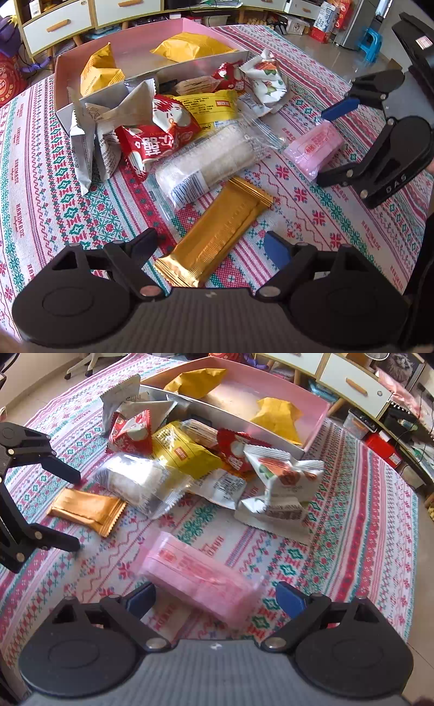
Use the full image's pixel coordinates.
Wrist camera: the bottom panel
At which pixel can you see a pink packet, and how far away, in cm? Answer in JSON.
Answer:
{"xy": [195, 575], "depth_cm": 13.9}

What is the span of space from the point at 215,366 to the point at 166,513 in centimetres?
34.3

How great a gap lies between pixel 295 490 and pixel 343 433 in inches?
10.74

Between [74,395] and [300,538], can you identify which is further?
[74,395]

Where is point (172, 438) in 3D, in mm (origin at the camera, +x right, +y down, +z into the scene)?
(-42, -97, 179)

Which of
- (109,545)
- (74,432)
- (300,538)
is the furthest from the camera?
(74,432)

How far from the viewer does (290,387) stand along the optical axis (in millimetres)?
268

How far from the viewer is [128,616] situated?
0.068 metres

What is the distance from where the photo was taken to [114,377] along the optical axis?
0.302 meters

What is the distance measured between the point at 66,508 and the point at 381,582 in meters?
0.371

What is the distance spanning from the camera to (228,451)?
175mm

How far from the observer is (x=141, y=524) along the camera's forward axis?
0.578 ft

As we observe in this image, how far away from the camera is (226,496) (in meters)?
0.182

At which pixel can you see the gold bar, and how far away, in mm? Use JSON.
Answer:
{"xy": [87, 510], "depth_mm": 167}

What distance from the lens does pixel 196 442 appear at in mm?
186

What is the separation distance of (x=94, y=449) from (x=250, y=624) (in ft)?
0.897

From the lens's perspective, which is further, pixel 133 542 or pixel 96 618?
pixel 133 542

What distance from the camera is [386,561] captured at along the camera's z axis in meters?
0.195

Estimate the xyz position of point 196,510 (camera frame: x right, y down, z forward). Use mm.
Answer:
(-17, -25, 189)
